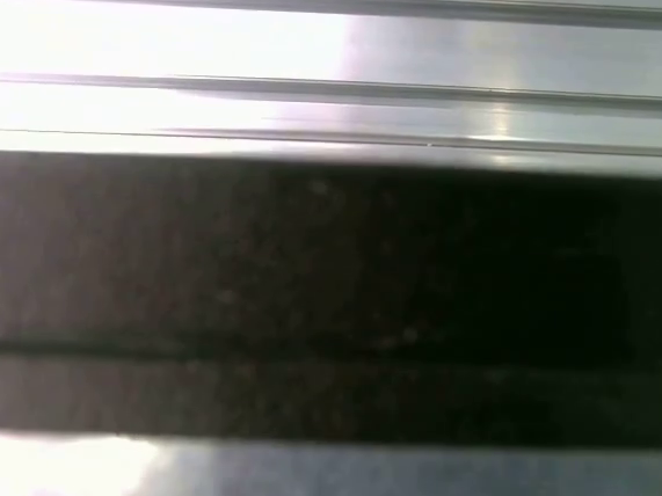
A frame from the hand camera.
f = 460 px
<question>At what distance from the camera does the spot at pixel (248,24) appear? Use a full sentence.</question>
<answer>The spot at pixel (248,24) lies at roughly 19.7 cm from the camera.</answer>
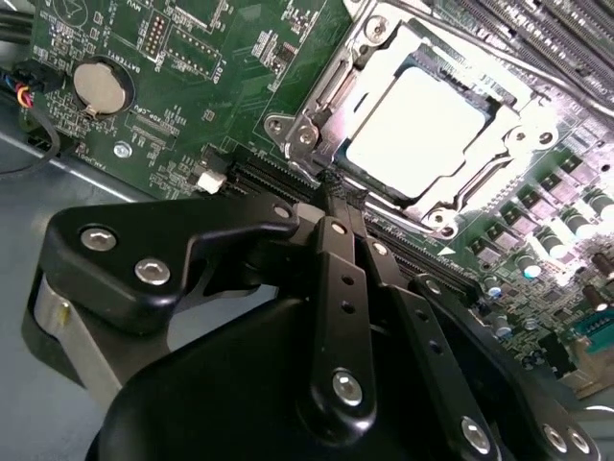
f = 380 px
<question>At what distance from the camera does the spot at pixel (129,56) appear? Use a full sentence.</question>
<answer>The spot at pixel (129,56) lies at roughly 14.5 cm from the camera.</answer>
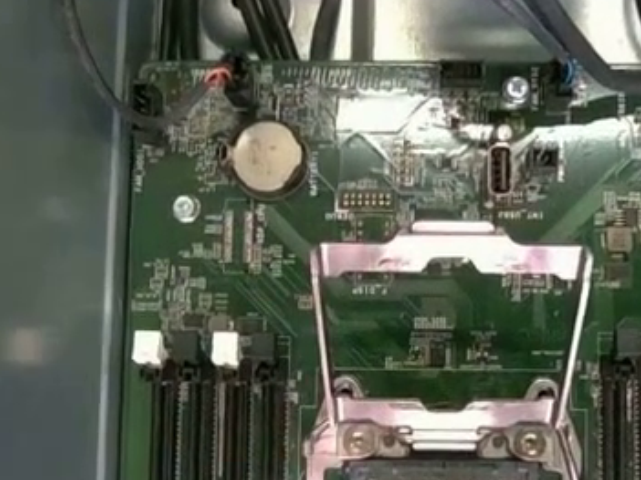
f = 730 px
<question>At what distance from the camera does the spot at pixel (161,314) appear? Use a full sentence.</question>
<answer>The spot at pixel (161,314) lies at roughly 21.2 cm from the camera.</answer>
